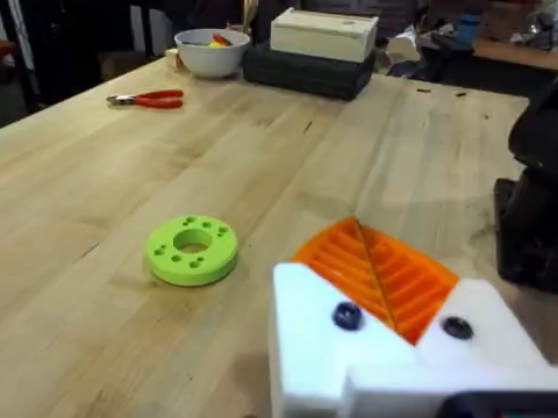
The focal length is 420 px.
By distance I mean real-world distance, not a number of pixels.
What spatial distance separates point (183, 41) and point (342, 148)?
0.46 meters

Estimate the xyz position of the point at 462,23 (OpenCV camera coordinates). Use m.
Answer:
(0.738, -0.749, 1.767)

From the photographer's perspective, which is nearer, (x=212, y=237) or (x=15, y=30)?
(x=212, y=237)

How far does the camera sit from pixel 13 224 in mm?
440

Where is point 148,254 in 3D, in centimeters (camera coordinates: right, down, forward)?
(-12.2, 4.3, 38.7)

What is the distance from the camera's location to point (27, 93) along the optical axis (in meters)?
2.52

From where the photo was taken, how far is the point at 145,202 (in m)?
0.49

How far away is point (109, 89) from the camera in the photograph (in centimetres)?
78.4

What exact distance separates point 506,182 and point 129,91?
0.64 metres

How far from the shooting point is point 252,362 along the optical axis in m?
0.33

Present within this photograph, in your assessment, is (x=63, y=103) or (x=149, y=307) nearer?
(x=149, y=307)

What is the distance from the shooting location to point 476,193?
21.75 inches

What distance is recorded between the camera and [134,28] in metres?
2.61

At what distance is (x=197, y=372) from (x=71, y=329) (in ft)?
0.37

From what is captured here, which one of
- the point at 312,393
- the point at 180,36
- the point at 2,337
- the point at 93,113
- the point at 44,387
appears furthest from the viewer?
the point at 180,36

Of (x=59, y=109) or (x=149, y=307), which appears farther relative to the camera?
(x=59, y=109)

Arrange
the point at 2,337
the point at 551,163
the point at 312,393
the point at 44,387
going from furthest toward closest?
the point at 551,163 > the point at 2,337 > the point at 44,387 > the point at 312,393

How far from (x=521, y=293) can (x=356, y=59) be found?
539 mm

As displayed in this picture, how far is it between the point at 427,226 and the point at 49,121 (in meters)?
0.58

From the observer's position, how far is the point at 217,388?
1.001 ft

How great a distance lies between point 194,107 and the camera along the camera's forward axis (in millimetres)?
739

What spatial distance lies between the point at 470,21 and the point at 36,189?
1802 millimetres

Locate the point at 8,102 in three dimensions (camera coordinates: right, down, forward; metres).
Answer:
(-1.942, -0.764, 2.937)
